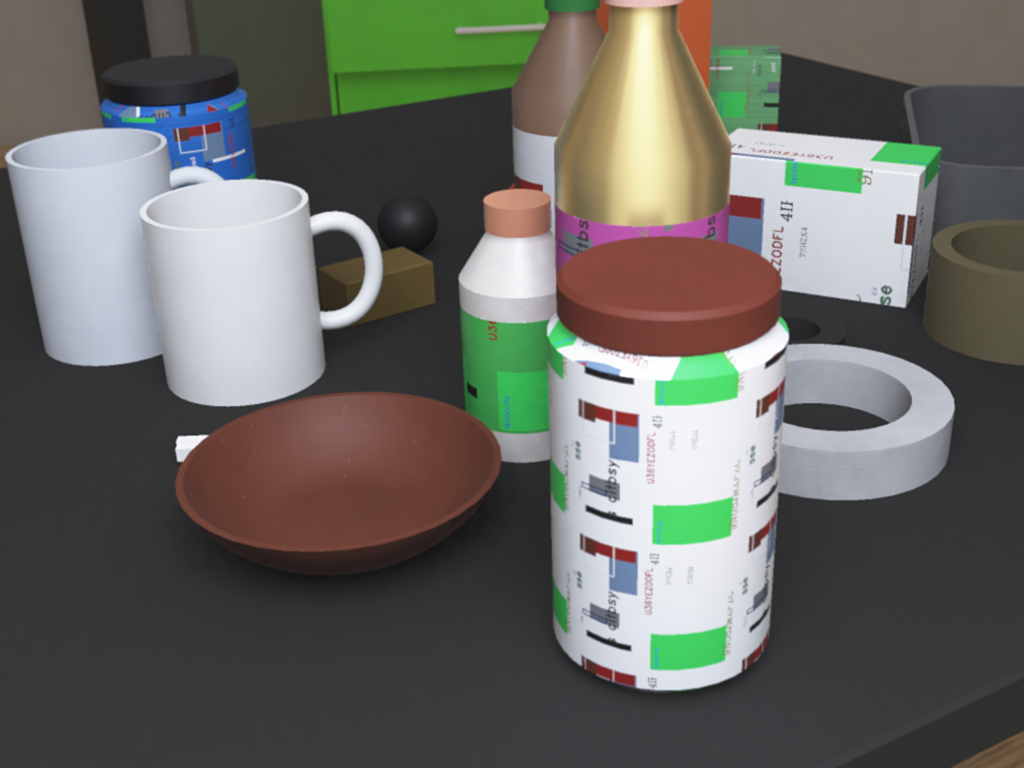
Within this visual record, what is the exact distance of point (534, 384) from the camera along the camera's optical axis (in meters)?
0.583

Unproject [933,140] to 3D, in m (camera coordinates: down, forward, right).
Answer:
(-0.188, 0.999, 0.326)

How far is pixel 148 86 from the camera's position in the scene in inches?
29.99

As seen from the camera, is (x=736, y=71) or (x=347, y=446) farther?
(x=736, y=71)

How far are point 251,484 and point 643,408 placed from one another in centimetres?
23.3

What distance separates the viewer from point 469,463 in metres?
0.561

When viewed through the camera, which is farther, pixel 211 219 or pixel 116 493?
pixel 211 219

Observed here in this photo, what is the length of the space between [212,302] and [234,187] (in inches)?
3.47

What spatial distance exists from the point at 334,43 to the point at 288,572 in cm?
197.6

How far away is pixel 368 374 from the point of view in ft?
2.272

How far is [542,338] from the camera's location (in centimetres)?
57.5

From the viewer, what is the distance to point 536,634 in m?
0.482

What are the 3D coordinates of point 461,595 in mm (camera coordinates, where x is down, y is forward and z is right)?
(83, 506, -20)

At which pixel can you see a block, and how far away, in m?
(396,290), 0.760 m

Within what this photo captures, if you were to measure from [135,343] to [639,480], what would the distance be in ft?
1.305

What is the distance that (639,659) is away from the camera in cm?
43.7

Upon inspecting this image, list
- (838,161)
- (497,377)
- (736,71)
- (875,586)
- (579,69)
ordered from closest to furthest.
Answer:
(875,586) → (497,377) → (579,69) → (838,161) → (736,71)

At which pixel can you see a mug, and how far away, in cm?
[93,238], 68.3 cm

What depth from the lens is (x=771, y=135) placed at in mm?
798
